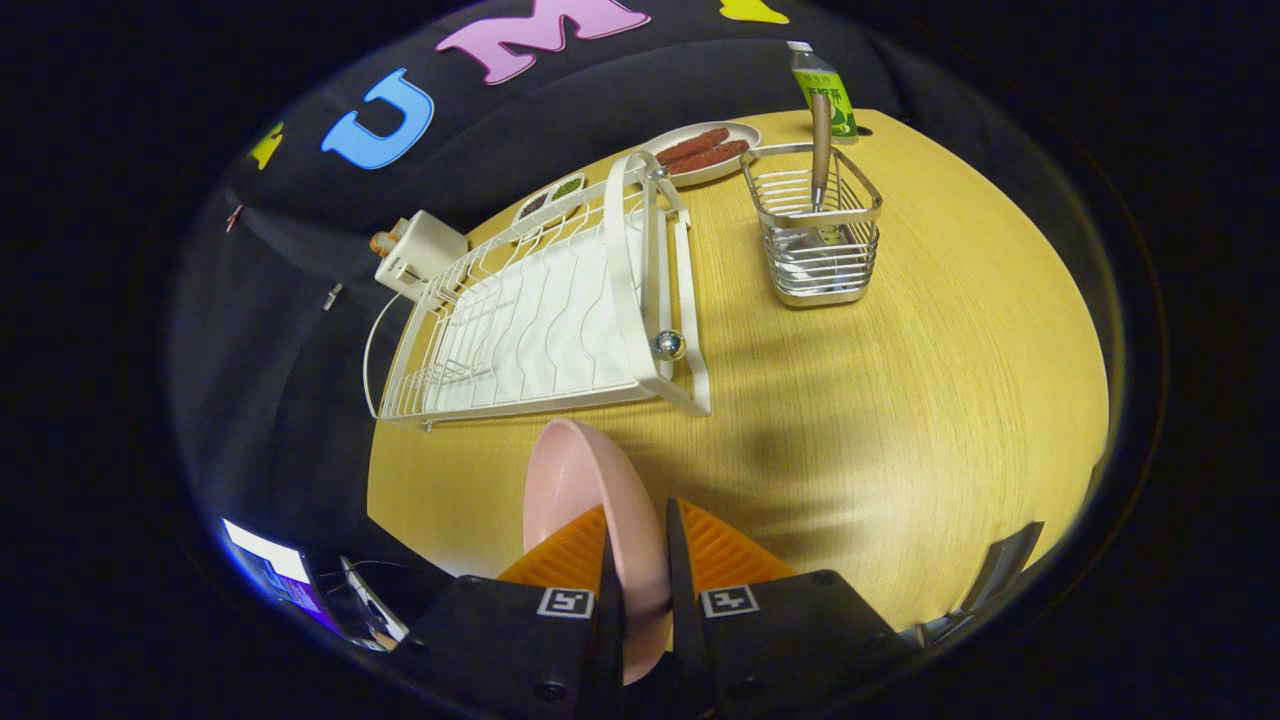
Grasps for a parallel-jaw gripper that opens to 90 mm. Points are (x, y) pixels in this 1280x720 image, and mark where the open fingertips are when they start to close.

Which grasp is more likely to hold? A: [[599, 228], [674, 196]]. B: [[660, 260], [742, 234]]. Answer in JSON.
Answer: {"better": "A", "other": "misses"}

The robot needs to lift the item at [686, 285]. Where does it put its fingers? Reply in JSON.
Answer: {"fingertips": [[603, 248], [670, 222]]}

